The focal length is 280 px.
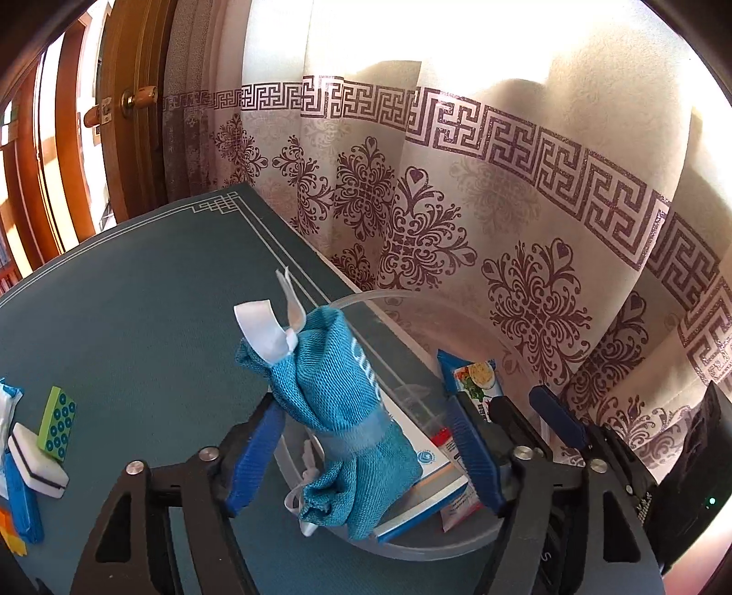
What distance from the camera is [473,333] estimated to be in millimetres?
264

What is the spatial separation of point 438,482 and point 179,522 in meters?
0.176

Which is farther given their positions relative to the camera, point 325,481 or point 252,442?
point 325,481

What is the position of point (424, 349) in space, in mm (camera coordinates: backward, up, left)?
(-267, -26, -53)

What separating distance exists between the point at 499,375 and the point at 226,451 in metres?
0.245

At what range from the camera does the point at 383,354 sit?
0.255 meters

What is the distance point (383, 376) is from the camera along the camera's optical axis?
0.239 meters

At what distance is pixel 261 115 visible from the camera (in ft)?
1.106

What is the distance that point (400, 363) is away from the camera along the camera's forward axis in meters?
0.252

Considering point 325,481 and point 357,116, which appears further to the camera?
point 357,116

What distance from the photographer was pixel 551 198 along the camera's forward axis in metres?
0.152

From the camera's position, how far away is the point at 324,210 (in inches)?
12.00

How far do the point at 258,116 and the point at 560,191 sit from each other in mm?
436

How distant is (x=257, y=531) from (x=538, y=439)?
181 millimetres

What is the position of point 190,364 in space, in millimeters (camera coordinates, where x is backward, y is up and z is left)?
(-206, -36, 154)

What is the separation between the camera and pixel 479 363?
236 millimetres

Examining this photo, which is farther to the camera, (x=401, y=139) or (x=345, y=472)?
(x=401, y=139)

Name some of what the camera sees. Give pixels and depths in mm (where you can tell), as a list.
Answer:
- patterned curtain (457, 206): 225 mm
- white ribbon (265, 330): 94 mm
- blue mesh pouch (338, 412)
- long blue packet (20, 499)
- dark green table (137, 298): 235 mm
